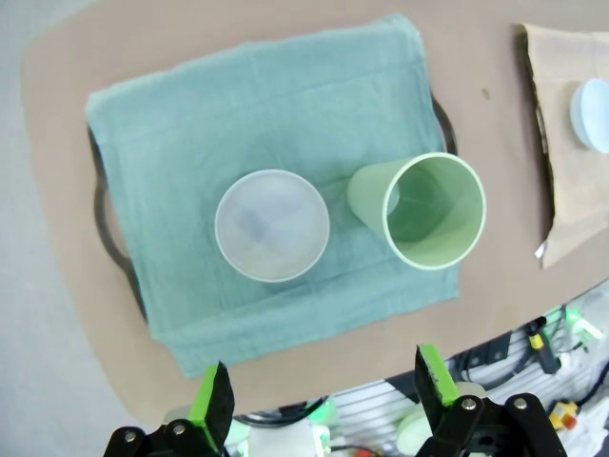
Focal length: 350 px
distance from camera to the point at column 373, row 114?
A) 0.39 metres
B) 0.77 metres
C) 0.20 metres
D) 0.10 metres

A)

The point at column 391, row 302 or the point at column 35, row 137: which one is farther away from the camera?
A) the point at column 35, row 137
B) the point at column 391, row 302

B)

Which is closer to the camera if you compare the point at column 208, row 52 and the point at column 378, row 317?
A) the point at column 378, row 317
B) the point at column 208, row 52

B)

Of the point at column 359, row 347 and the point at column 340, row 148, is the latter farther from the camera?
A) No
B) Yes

A)

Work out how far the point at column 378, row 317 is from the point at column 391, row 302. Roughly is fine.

0.03 metres

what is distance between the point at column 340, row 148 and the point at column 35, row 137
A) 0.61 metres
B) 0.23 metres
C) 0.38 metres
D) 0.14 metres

C)

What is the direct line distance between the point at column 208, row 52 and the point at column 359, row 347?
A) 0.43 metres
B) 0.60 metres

A)

